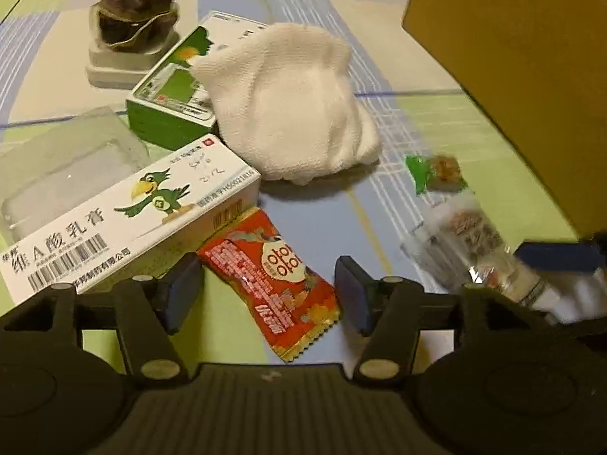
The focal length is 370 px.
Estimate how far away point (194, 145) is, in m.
0.183
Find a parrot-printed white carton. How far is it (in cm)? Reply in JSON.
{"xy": [130, 220], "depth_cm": 15.0}
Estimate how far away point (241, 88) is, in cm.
17.7
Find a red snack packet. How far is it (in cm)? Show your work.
Position in the image: (273, 283)
Edge pixels: (246, 304), (301, 260)
Apparent size = sqrt((301 - 246)^2 + (304 - 260)^2) = 70 px
Actual size ≈ 3.1 cm
Depth = focal length * actual size / apparent size = 370 * 3.1 / 70 = 16.4 cm
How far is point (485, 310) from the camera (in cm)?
7.7
